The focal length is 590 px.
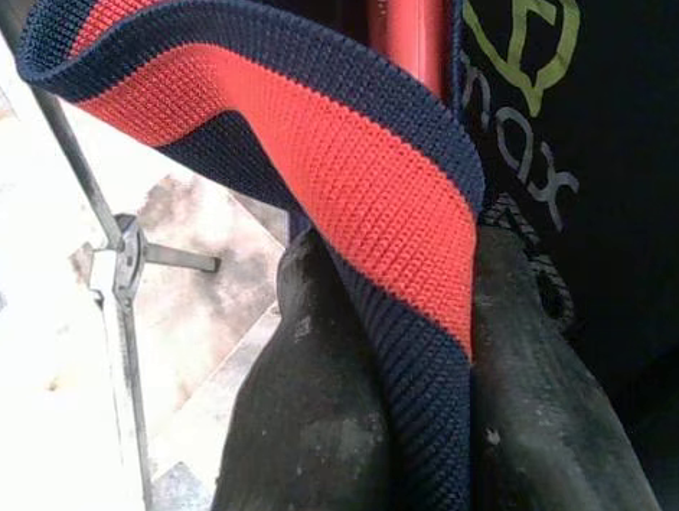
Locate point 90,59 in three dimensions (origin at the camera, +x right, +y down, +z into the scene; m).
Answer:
(-0.028, -0.022, 0.066)

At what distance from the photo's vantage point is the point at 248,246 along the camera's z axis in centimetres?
91.8

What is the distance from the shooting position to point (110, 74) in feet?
0.223

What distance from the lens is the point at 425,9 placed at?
0.073m

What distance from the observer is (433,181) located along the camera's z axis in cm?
5.6

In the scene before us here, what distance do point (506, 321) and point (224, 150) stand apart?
0.043 metres

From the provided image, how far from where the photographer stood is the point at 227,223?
941 mm

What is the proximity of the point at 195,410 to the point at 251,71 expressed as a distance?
2.513 feet

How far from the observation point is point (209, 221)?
940 mm

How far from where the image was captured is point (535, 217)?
0.271 metres

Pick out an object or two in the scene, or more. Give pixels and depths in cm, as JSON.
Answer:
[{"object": "red-striped collar", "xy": [326, 153], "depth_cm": 5.6}]

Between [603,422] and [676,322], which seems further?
[676,322]

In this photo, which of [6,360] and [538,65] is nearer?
[538,65]

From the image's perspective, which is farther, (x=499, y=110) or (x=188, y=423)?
(x=188, y=423)

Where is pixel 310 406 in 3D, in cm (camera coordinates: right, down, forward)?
(-0.3, 1.4, 5.4)

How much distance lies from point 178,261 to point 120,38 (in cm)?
72.5

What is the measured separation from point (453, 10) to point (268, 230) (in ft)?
2.855

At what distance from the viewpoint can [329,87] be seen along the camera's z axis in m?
0.054
